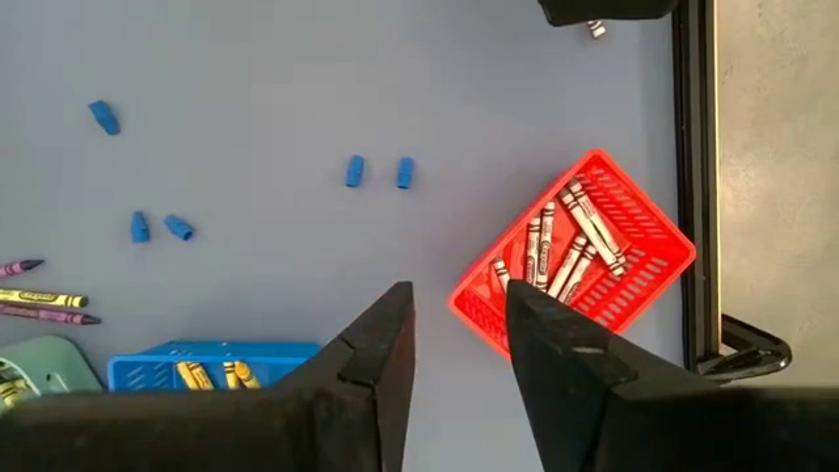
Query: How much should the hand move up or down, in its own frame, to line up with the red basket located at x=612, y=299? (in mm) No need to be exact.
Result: Down 111 mm.
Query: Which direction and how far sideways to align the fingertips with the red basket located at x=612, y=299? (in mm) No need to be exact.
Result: Right 142 mm.
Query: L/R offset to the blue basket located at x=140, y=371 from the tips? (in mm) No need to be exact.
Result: Left 221 mm.
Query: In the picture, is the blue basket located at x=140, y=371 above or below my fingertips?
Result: Below.
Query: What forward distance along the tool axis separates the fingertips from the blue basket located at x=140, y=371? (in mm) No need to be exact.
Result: 168 mm.
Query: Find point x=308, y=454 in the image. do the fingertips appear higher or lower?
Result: Higher.
